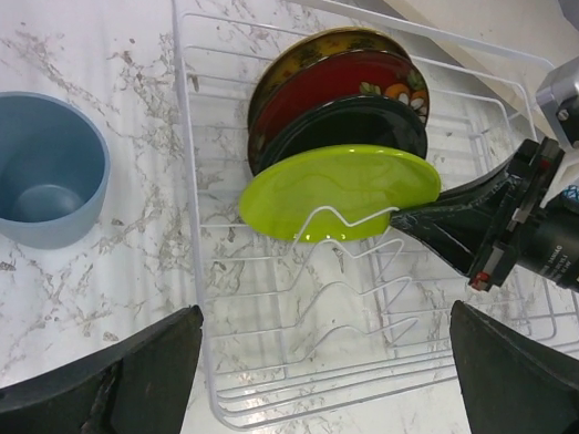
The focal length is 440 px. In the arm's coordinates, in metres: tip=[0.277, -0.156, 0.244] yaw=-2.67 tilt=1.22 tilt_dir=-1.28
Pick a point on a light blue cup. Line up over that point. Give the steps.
Light blue cup: at (39, 155)
Going straight down, the gripper lands at: (199, 360)
Offset right in the picture ≈ -0.126 m
Offset up in the picture ≈ 0.126 m
Picture right, in the arm's axes = (cos(yaw), sin(yaw)) = (cos(-2.67), sin(-2.67)) = (-0.891, -0.454)
Picture up, in the arm's axes = (-sin(yaw), cos(yaw)) = (0.454, -0.891)
Move = offset right × picture right + offset up × picture up = -0.126 × (-0.891, -0.454) + 0.126 × (0.454, -0.891) = (0.169, -0.055) m
New position = tip + move = (0.277, -0.156) + (0.169, -0.055) = (0.446, -0.211) m
Length of the move = √(0.169² + (-0.055)²) = 0.178 m
Already lined up (within 0.02 m)? 0.178 ≥ 0.02, so no
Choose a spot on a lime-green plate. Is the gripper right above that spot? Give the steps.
Lime-green plate: at (361, 182)
Going straight down, the gripper lands at: (199, 360)
Offset right in the picture ≈ 0.081 m
Offset up in the picture ≈ 0.118 m
Picture right, in the arm's axes = (cos(yaw), sin(yaw)) = (cos(-2.67), sin(-2.67)) = (-0.891, -0.454)
Picture up, in the arm's axes = (-sin(yaw), cos(yaw)) = (0.454, -0.891)
Move = offset right × picture right + offset up × picture up = 0.081 × (-0.891, -0.454) + 0.118 × (0.454, -0.891) = (-0.019, -0.142) m
New position = tip + move = (0.277, -0.156) + (-0.019, -0.142) = (0.258, -0.298) m
Length of the move = √((-0.019)² + (-0.142)²) = 0.143 m
Lined up (within 0.02 m)? 0.143 ≥ 0.02, so no
